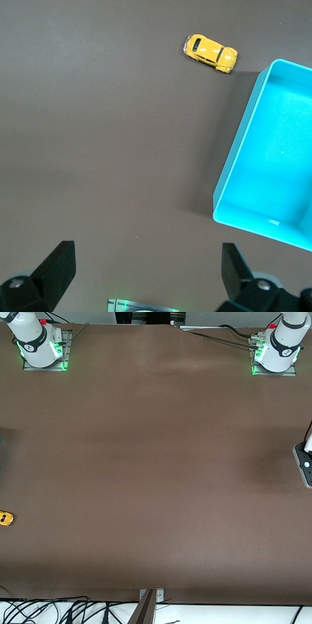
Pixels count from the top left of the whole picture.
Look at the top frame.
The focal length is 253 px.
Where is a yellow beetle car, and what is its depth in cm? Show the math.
Location: (210, 53)
Edges: (186, 42), (235, 63)
Span in pixels = √((235 − 186)² + (63 − 42)²) = 53 px
Physical span ≈ 10.9 cm
Distance = focal length × physical span ÷ span in pixels = 253 × 10.9 ÷ 53 = 52.0 cm
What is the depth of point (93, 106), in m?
0.567
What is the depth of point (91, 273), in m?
0.670
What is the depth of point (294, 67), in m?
0.422
